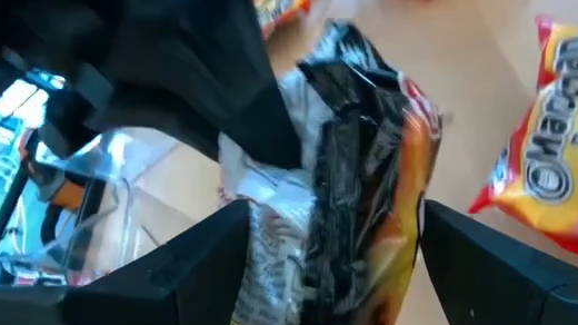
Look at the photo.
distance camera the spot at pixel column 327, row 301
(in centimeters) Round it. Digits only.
9
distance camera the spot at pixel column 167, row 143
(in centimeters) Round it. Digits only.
49
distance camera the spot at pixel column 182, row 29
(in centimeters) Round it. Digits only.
11
